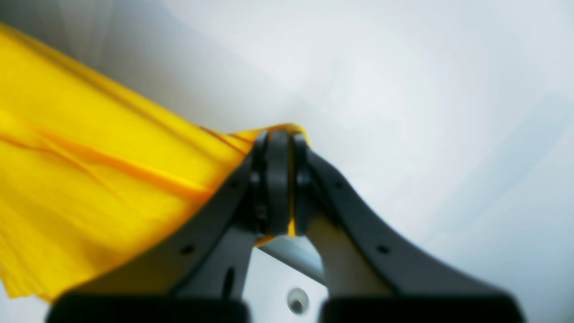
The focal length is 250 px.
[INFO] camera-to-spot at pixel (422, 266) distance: 0.054m.
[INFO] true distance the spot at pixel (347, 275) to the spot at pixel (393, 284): 0.020m.
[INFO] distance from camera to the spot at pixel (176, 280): 0.050m.
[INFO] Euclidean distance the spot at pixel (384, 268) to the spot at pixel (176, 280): 0.044m.
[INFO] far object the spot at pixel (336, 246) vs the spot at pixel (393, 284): The spot at pixel (336, 246).
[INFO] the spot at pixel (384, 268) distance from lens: 0.054m.
